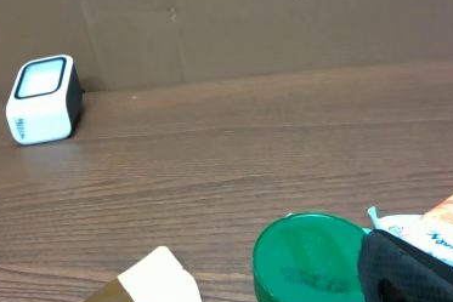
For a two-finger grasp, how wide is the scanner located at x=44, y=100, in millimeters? 119mm.
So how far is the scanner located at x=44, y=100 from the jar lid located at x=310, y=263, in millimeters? 436mm.
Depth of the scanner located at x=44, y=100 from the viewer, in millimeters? 546mm.
